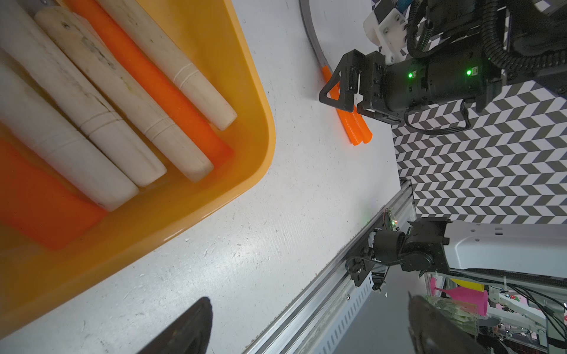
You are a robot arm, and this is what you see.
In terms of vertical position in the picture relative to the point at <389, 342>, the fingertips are further up.
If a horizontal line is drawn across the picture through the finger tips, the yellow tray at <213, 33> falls above it.
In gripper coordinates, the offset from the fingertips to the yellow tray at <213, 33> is 3 inches left, 5 inches up and 5 inches forward.
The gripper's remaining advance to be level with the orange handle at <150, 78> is 4 inches.
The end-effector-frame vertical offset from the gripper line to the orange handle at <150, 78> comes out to 3 inches up.
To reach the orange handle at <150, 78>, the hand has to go left.
